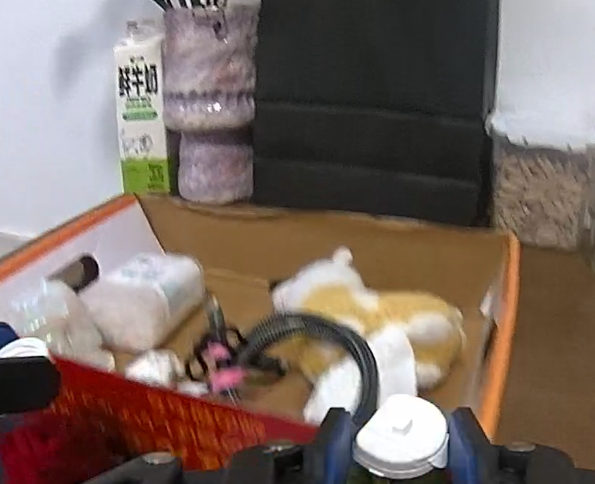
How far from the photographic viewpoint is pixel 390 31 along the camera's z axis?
52.3 cm

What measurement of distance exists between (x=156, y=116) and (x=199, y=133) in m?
0.09

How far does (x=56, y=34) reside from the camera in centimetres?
86.1

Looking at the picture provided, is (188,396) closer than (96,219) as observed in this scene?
Yes

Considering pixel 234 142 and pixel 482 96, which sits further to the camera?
pixel 234 142

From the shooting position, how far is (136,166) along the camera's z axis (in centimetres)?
73.6

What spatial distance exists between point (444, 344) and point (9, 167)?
100.7cm

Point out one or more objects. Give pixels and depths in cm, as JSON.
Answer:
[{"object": "white flip-top cap", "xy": [402, 431], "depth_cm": 13.1}]

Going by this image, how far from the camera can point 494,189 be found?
0.54m

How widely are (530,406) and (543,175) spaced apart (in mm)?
278

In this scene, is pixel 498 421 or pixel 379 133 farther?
pixel 379 133

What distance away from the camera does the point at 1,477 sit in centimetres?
22.8

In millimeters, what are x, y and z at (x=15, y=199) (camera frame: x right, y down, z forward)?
(-587, -97, 1047)

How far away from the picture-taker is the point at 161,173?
2.405 ft

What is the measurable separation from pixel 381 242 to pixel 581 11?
1.227ft

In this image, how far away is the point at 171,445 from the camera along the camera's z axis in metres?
0.25

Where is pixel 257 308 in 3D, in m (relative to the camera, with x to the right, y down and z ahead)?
(-0.032, 0.052, 0.435)

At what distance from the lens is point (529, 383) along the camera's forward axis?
1.081 feet
